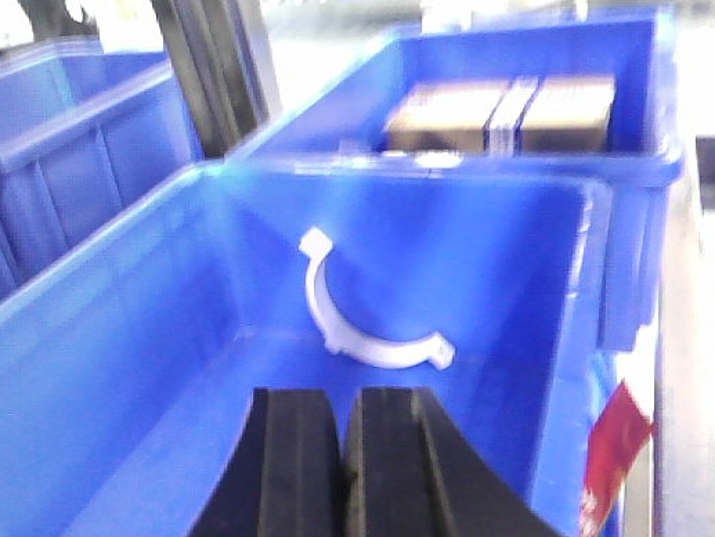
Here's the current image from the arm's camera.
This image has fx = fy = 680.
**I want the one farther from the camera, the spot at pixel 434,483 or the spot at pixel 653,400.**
the spot at pixel 653,400

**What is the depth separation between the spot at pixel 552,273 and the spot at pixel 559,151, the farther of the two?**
10.5 in

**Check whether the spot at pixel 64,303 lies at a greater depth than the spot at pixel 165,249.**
no

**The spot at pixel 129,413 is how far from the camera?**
19.3 in

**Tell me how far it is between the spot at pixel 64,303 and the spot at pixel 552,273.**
12.7 in

